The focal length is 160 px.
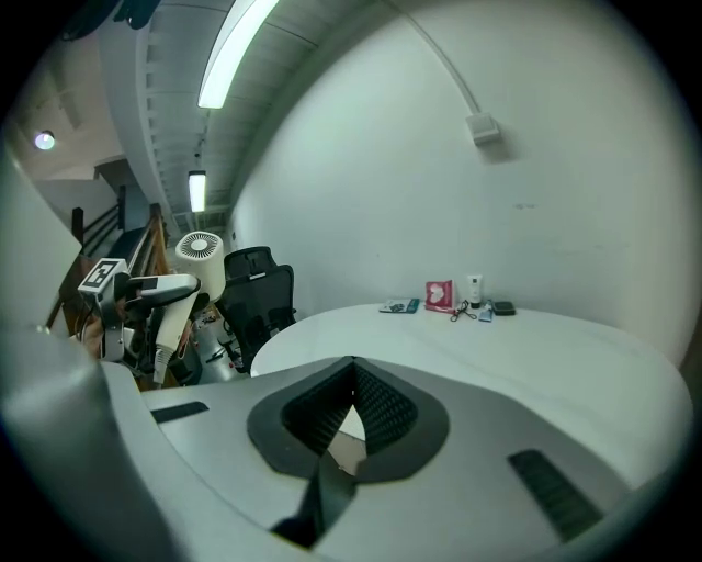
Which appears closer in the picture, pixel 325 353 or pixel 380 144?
pixel 325 353

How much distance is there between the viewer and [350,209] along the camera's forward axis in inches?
31.07

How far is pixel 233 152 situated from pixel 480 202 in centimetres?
272.5

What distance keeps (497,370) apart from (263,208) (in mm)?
2002

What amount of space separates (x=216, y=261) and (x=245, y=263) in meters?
0.765

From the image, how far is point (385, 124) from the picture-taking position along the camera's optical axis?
538 mm

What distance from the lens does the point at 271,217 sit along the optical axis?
1446mm

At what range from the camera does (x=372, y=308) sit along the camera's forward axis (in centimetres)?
70.5

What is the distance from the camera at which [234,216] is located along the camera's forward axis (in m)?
2.654

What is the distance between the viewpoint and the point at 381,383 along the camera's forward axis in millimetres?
76

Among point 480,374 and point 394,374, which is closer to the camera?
point 394,374

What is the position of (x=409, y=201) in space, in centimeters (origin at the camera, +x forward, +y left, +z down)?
(58.6, -21.7, -29.5)

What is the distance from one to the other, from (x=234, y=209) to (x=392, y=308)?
131.58 inches

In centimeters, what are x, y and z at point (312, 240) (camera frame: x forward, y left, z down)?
(107.2, 27.2, -24.8)

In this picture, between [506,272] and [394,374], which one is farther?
[506,272]

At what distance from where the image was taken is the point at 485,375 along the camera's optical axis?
9.60 inches

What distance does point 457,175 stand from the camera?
1.455 feet

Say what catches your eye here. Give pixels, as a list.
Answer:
- hair dryer [197, 258]
- table [548, 352]
